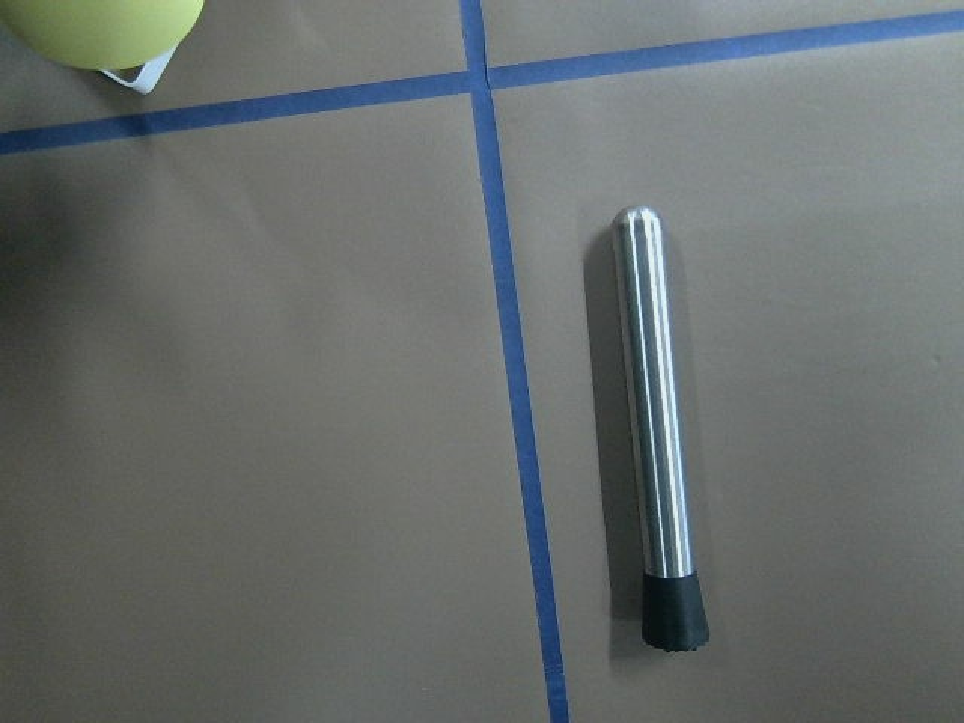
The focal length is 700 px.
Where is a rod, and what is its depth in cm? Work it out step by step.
Position in the image: (658, 437)
Edge pixels: (644, 207), (676, 651)
Size in pixels = √((676 − 644)² + (651 − 207)²) = 445 px
Real size ≈ 20.8 cm
Depth = focal length × real size / size in pixels = 700 × 20.8 / 445 = 32.7 cm
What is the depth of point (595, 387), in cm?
34.1
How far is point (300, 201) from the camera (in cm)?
32.8
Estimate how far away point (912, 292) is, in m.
0.34
